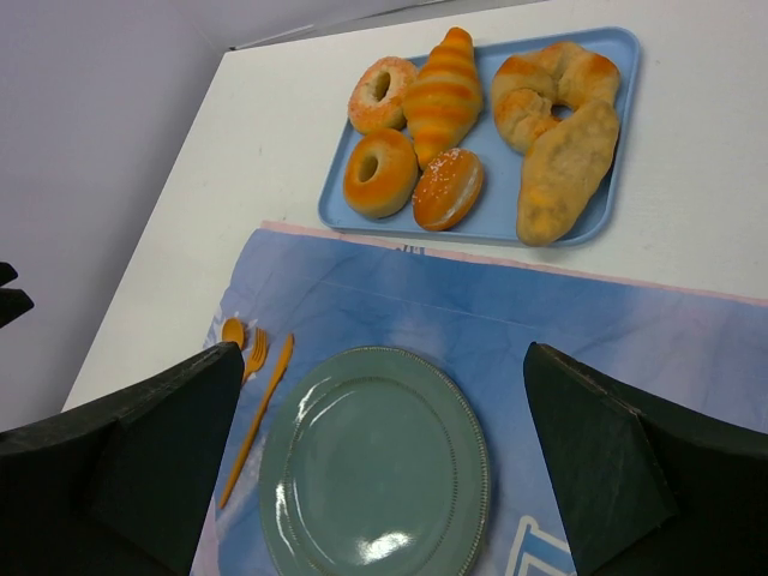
(1) I need the width of the small round bun. I need it in cm.
Solution: 5.5 cm
(2) Which is the more faraway one, the striped horn-shaped roll or the long twisted loaf?
Solution: the striped horn-shaped roll
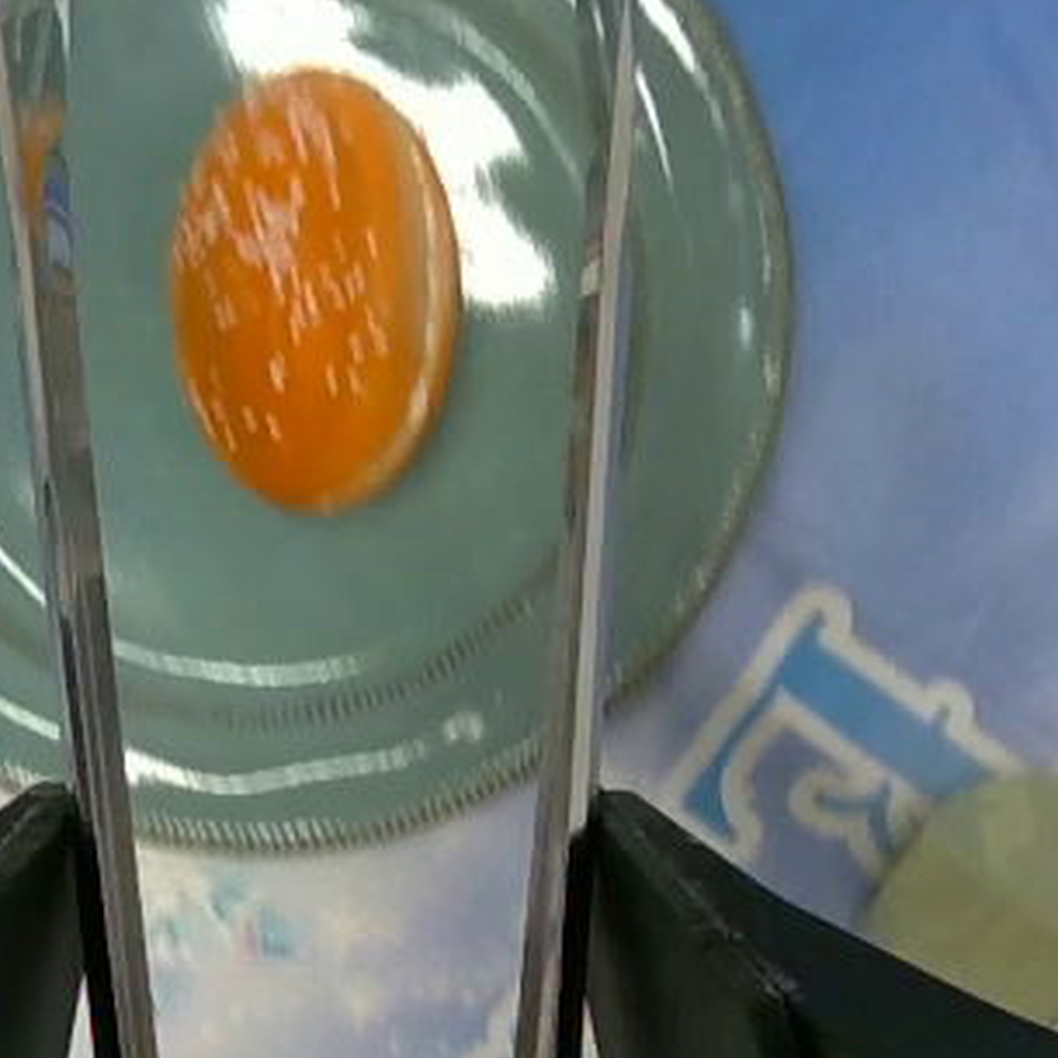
(3) I need the width of the bread. I need it in cm.
Solution: 5.5 cm
(4) Which is the more faraway one, the pale green cup or the placemat?
Solution: the placemat
